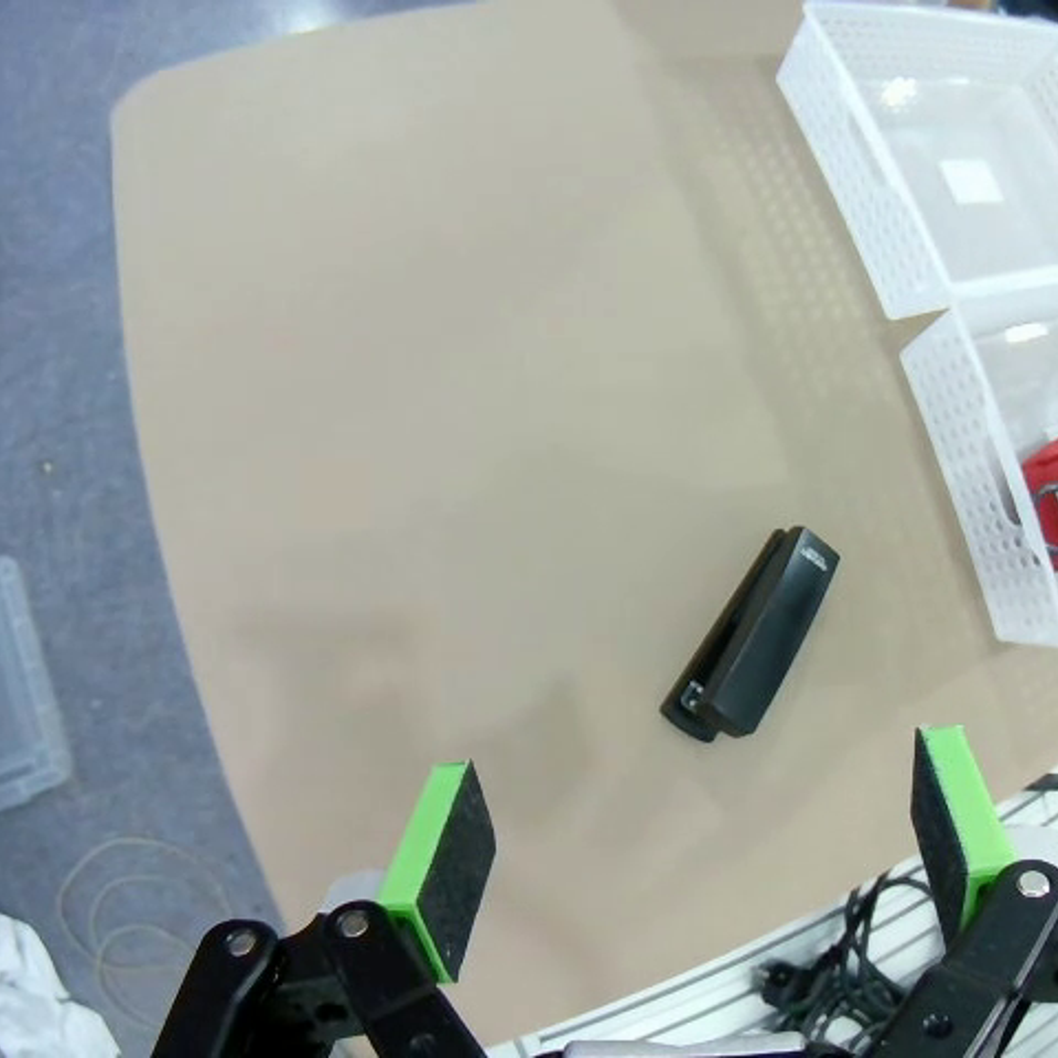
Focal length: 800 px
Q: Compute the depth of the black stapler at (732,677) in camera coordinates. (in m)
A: Around 0.37 metres
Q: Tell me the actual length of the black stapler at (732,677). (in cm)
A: Around 12 centimetres
